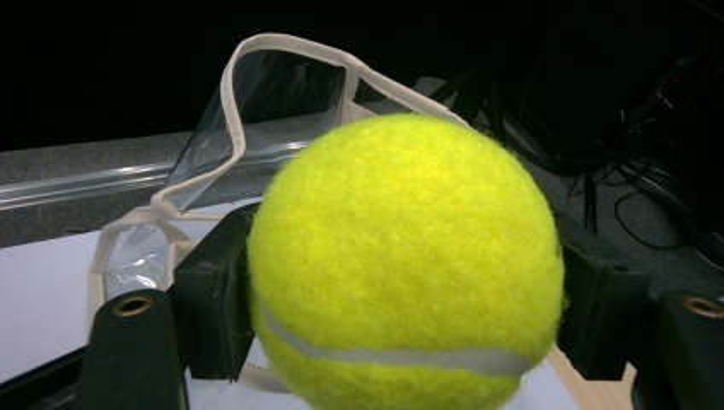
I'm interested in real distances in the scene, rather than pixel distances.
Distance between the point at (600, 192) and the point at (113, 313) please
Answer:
Roughly 1724 mm
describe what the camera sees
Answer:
A black gripper holds a yellow-green tennis ball up close, with a clear bag with cream trim behind it on a white surface and dark cables in the background.
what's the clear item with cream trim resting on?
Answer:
It's resting on a white surface.
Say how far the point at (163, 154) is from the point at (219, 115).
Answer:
Roughly 1178 mm
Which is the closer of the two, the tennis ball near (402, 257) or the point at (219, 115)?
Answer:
The tennis ball near (402, 257)
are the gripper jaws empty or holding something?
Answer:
holding something
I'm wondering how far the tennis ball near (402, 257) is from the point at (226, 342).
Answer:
Roughly 39 mm
